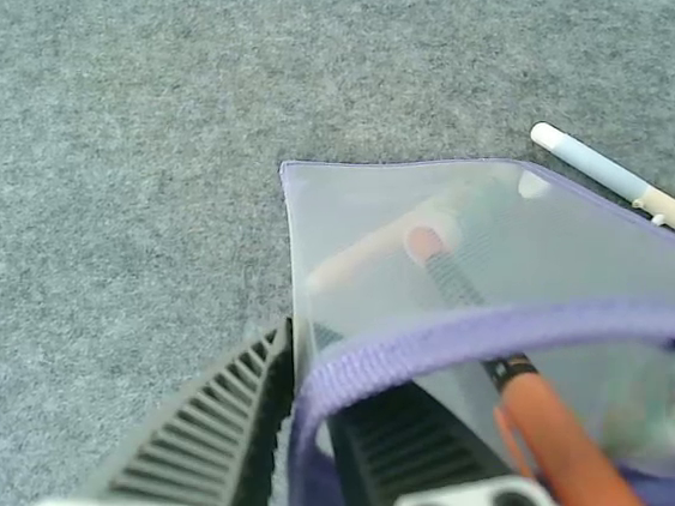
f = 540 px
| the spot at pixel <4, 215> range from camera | 12.2 in |
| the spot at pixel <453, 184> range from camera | 10.6 in |
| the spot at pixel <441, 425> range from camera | 3.8 in |
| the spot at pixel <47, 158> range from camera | 12.5 in |
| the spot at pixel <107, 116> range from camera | 12.6 in |
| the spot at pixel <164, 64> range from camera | 12.9 in |
